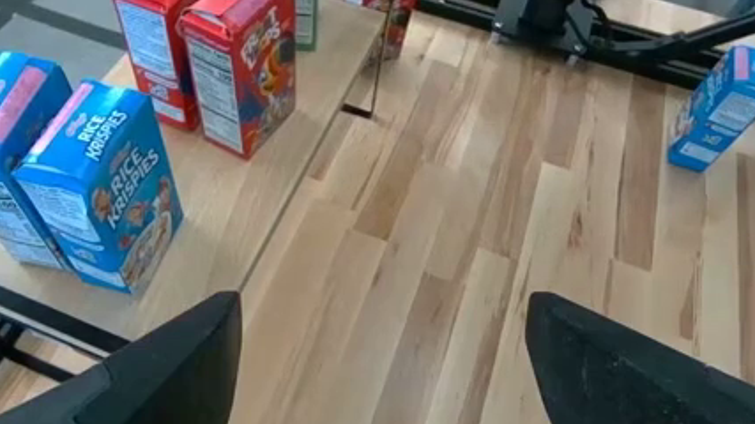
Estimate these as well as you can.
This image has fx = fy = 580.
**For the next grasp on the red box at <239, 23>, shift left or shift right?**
left

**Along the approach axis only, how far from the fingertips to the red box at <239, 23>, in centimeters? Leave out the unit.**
28

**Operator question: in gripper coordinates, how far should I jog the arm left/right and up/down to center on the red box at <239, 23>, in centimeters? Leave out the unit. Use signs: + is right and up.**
[-7, 5]

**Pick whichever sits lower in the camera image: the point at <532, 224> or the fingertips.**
the fingertips

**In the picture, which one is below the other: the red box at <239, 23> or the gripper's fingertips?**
the gripper's fingertips

